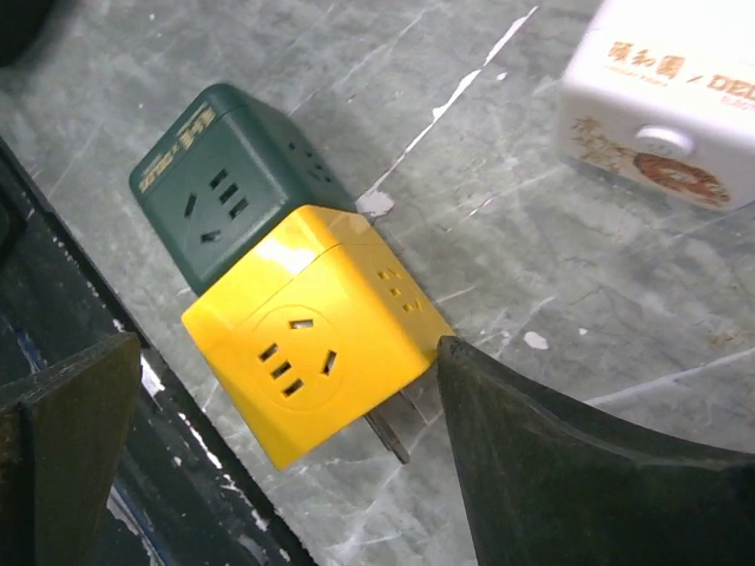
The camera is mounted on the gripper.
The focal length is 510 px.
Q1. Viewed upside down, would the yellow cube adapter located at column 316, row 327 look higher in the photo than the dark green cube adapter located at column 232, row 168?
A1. yes

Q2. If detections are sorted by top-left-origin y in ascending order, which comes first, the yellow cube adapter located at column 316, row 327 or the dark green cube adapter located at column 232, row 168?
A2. the dark green cube adapter

